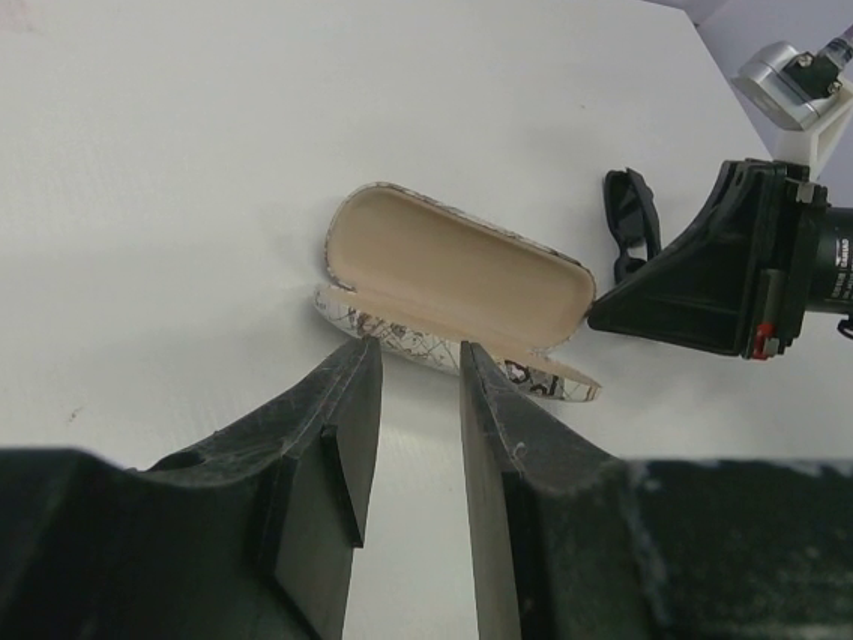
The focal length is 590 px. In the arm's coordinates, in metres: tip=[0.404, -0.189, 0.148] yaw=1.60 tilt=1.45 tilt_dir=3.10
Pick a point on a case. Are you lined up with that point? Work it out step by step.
Case: at (431, 278)
Where the gripper would land, going straight down: (263, 463)
Offset right in the picture ≈ 0.066 m
Offset up in the picture ≈ 0.100 m
Picture right, in the arm's axes = (cos(yaw), sin(yaw)) = (cos(1.60), sin(1.60)) = (-0.029, 1.000)
Picture up, in the arm's axes = (-sin(yaw), cos(yaw)) = (-1.000, -0.029)
Move = offset right × picture right + offset up × picture up = 0.066 × (-0.029, 1.000) + 0.100 × (-1.000, -0.029) = (-0.102, 0.063) m
New position = tip + move = (0.404, -0.189) + (-0.102, 0.063) = (0.302, -0.126) m
Length of the move = √((-0.102)² + 0.063²) = 0.120 m
Lined up (within 0.02 m)? 0.120 ≥ 0.02, so no
